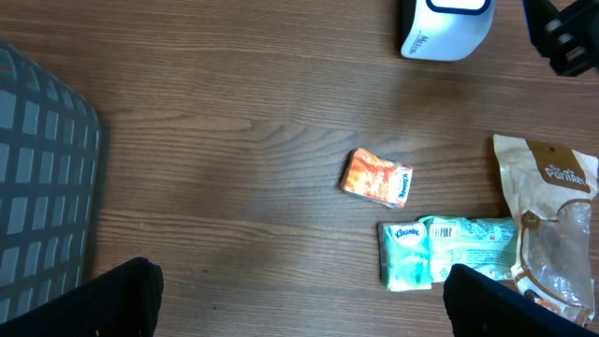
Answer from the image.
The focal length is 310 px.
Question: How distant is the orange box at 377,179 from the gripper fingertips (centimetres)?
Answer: approx. 27.0cm

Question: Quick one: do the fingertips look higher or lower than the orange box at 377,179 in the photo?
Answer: lower

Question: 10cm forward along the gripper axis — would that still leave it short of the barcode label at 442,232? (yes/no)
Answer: yes

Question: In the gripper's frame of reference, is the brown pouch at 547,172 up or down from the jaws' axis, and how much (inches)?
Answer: down 3.5in

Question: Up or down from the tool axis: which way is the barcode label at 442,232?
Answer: down

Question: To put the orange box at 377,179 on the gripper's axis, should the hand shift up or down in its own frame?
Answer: down

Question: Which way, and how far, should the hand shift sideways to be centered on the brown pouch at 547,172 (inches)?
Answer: right 11.5in

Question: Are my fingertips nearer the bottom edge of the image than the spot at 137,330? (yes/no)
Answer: no

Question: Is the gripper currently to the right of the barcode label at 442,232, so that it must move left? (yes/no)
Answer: no

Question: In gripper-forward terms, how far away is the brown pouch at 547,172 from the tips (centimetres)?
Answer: approx. 24.8cm

